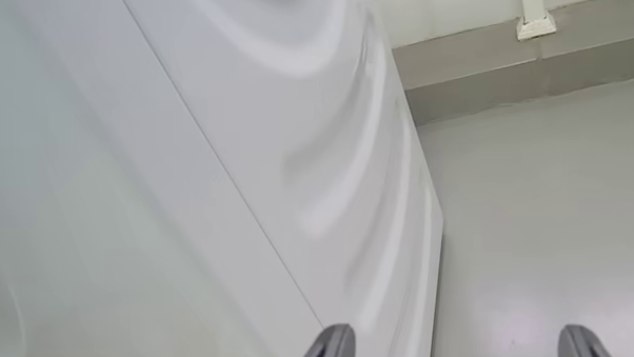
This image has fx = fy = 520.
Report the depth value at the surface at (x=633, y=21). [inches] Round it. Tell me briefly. Roughly 38 inches.
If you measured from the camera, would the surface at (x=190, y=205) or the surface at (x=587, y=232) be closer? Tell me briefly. That's the surface at (x=190, y=205).
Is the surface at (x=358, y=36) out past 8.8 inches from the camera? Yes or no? yes
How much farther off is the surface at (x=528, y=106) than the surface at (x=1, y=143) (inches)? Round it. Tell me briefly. Depth difference is 30 inches.
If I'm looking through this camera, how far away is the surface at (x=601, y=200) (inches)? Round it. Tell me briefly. The camera is 27 inches from the surface at (x=601, y=200).
